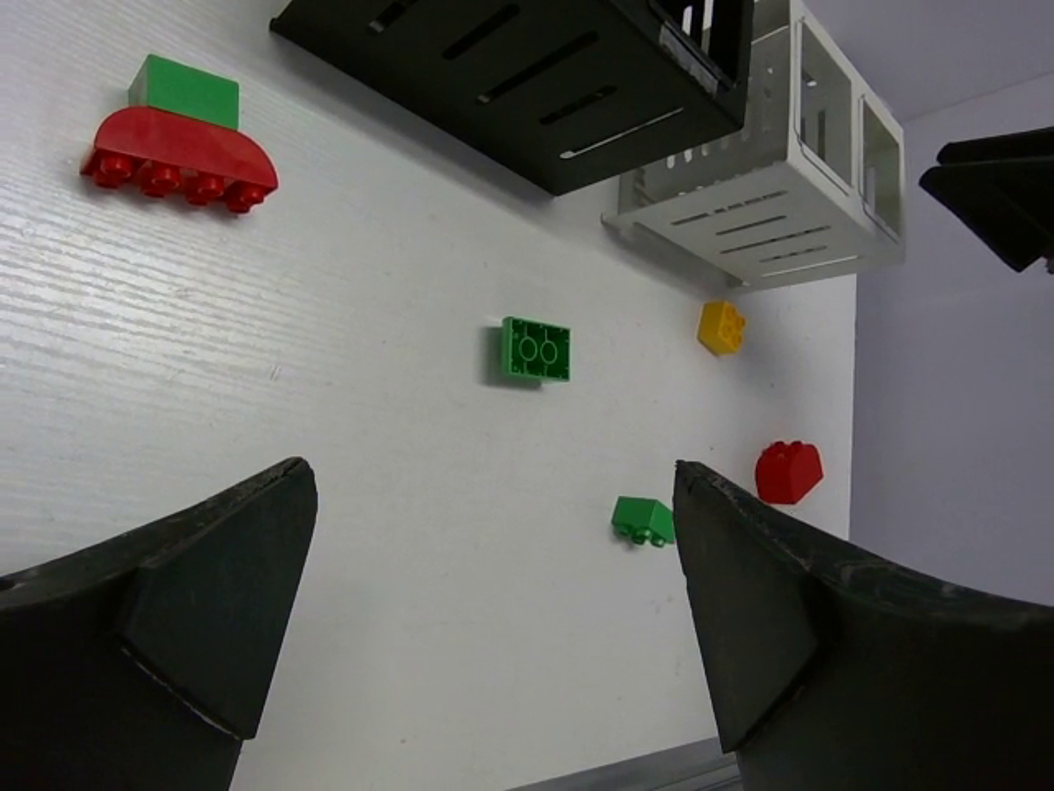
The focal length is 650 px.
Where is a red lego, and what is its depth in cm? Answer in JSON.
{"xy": [788, 470], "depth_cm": 54.7}
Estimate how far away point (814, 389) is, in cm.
65.5
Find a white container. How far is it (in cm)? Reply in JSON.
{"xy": [784, 201], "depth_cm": 38.9}
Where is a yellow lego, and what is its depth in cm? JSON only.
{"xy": [722, 325], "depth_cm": 50.5}
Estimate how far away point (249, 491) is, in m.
0.119
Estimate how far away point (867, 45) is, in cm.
69.7
